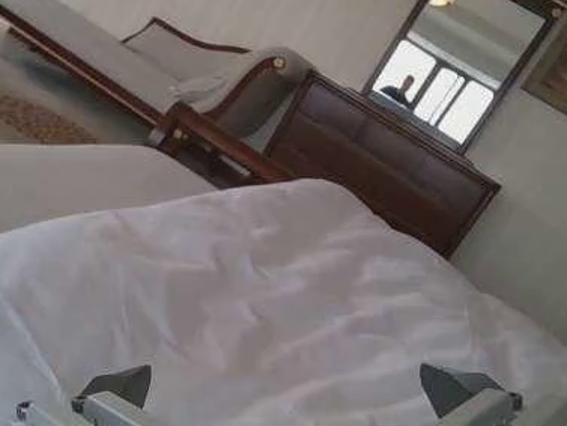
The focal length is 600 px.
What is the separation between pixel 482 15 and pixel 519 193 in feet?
3.305

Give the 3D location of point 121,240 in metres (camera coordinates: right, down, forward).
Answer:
(-0.151, 0.025, 0.544)

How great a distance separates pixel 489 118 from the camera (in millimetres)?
3431

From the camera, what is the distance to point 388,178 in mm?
3140

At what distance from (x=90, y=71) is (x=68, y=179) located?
2.254 m

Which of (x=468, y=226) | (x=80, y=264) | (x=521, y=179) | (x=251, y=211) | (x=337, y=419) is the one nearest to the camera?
(x=80, y=264)

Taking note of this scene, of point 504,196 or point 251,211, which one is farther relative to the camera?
point 504,196

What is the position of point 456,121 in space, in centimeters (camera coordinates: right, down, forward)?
(98.2, -52.0, 346.3)

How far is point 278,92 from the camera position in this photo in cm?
325.1

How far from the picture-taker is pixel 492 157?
11.326 ft

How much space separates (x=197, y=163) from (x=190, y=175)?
1737 mm

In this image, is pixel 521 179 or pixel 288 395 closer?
pixel 288 395

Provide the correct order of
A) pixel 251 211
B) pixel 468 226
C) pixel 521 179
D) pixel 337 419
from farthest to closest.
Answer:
pixel 521 179 > pixel 468 226 > pixel 251 211 > pixel 337 419

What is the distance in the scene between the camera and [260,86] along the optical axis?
121.96 inches

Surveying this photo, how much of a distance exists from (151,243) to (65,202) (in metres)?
0.537

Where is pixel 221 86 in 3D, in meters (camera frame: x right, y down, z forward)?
(-0.324, -0.655, 3.113)

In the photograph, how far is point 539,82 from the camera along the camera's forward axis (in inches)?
131.88

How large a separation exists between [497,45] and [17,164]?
9.654 ft

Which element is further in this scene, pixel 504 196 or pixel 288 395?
pixel 504 196

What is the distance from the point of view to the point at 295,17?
11.959 ft

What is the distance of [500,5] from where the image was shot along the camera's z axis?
10.949 feet

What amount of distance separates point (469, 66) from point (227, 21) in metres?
1.478

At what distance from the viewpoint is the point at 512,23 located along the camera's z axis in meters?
3.333
